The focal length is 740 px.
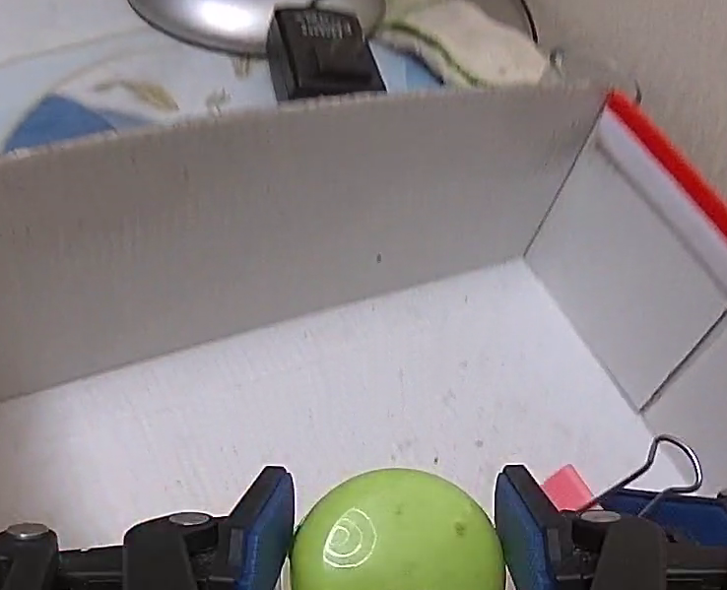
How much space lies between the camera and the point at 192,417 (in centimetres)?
26.8

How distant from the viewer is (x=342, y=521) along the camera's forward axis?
0.131 meters

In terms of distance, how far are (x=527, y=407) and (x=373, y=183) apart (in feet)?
0.388

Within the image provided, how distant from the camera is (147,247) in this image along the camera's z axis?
0.763ft

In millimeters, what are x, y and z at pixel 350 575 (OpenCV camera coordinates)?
(-3, 50, 125)

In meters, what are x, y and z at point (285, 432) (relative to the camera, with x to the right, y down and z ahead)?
(-0.030, 0.052, 0.273)

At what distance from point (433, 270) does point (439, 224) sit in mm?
31

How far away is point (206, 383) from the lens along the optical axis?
27.8 centimetres

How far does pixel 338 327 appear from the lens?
311mm

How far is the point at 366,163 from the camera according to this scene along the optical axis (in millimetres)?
257

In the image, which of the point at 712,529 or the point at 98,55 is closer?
the point at 712,529

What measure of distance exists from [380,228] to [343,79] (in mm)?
121

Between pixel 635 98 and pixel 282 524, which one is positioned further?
pixel 635 98

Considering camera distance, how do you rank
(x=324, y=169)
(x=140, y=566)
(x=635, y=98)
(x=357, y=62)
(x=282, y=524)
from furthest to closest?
(x=635, y=98), (x=357, y=62), (x=324, y=169), (x=282, y=524), (x=140, y=566)

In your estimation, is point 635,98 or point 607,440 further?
point 635,98

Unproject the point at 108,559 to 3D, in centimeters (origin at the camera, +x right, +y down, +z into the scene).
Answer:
(-3.7, 3.8, 9.7)

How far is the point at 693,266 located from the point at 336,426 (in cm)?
15.5

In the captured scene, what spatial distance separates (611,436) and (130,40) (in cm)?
35.0

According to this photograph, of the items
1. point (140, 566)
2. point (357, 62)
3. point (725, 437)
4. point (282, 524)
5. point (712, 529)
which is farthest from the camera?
point (357, 62)

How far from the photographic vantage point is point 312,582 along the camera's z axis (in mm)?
126

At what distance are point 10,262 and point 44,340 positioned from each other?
0.041 m

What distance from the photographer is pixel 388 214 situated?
286 mm

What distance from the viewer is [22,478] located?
0.234 metres
